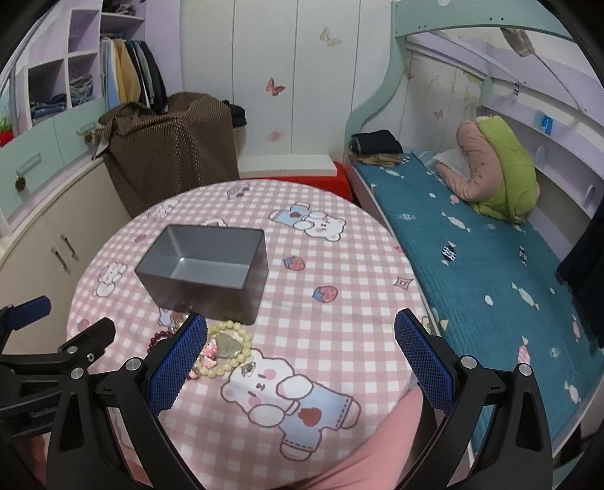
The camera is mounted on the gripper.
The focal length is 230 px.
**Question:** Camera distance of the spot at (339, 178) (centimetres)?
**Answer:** 137.9

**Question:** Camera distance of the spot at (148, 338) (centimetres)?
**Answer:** 23.4

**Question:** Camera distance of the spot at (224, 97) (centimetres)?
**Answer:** 127.3

